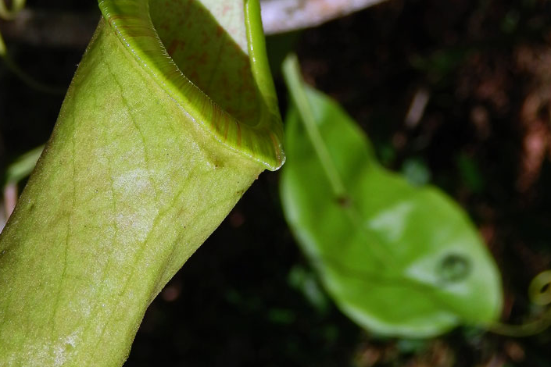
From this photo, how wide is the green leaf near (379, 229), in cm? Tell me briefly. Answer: In reality, the green leaf near (379, 229) is 2.8 centimetres wide.
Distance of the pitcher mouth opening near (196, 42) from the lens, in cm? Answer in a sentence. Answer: In this image, the depth of the pitcher mouth opening near (196, 42) is roughly 13.2 centimetres.
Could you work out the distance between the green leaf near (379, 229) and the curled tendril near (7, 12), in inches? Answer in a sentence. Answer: The actual distance between the green leaf near (379, 229) and the curled tendril near (7, 12) is close to 3.4 inches.
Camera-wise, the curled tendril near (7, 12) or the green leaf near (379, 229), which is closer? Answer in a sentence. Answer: Out of the curled tendril near (7, 12) and the green leaf near (379, 229), closest to the camera is the curled tendril.
